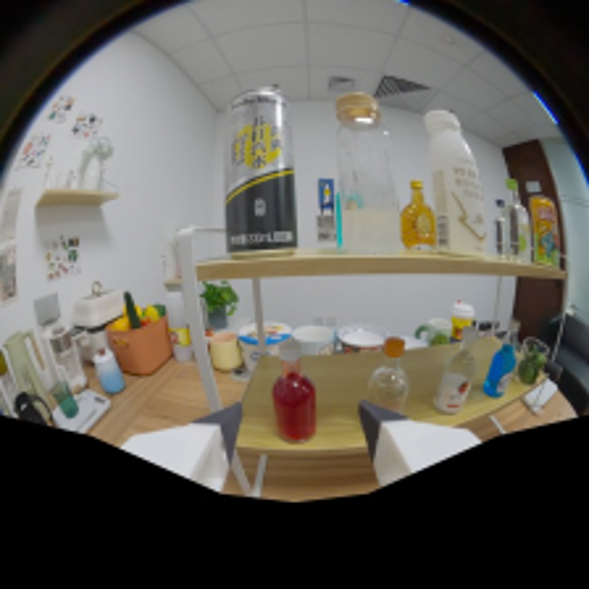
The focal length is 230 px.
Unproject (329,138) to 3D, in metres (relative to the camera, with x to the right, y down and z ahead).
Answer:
(0.320, -1.434, 1.702)

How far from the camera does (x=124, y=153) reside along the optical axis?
69.9 cm

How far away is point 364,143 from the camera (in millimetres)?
137

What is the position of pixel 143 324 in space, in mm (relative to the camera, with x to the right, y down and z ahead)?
(-424, 80, 540)

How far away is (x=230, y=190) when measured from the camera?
0.485 ft

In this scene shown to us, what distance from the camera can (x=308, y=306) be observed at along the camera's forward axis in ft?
6.732

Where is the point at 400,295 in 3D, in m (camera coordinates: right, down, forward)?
(0.988, -0.003, 1.981)

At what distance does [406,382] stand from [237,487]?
294 millimetres

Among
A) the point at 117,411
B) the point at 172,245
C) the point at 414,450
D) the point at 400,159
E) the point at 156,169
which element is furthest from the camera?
the point at 400,159

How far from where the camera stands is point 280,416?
0.182 m

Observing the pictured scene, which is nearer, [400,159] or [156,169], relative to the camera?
[156,169]

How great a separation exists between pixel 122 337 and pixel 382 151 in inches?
27.08

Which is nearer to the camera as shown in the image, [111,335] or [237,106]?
[237,106]

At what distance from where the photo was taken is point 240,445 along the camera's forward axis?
0.182 meters

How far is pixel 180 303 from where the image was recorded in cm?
61.7

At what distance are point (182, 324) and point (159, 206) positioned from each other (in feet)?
2.985

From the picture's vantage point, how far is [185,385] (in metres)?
0.527

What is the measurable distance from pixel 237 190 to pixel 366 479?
402 mm

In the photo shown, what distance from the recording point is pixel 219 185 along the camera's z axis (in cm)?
185.0

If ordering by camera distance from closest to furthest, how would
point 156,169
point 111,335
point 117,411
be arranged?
point 117,411 < point 111,335 < point 156,169

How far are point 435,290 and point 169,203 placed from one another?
2.345m

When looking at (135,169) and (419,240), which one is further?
(135,169)

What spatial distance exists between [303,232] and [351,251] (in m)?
1.820
